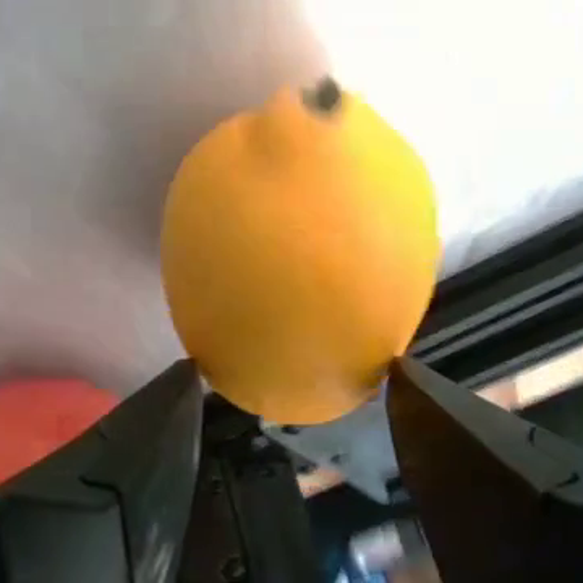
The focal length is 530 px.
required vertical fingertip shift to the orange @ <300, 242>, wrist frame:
up by 33mm
